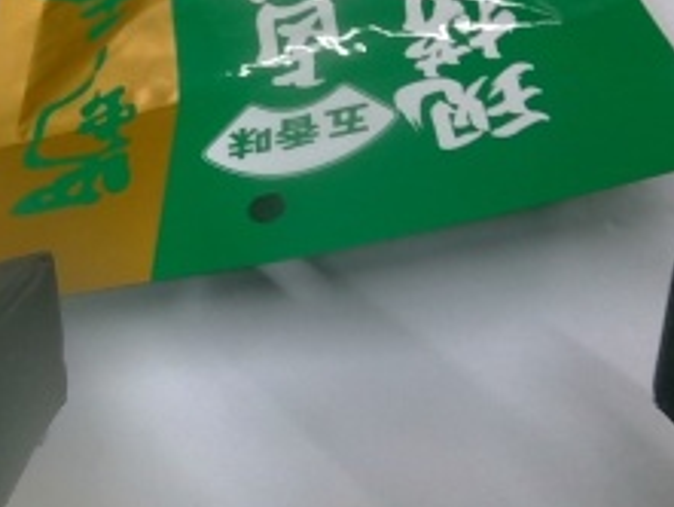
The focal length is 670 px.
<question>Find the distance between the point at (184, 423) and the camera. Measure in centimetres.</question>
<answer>13.0</answer>
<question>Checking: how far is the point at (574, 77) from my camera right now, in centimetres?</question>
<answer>13.6</answer>
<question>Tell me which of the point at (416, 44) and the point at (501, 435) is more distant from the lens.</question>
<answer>point at (416, 44)</answer>
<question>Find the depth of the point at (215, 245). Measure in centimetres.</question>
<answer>13.2</answer>
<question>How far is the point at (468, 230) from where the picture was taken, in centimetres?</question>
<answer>13.7</answer>
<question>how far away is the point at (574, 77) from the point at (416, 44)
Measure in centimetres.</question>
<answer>3.4</answer>
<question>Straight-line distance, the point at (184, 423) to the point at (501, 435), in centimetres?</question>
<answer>6.0</answer>
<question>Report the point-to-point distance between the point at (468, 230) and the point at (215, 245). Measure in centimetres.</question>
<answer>5.1</answer>
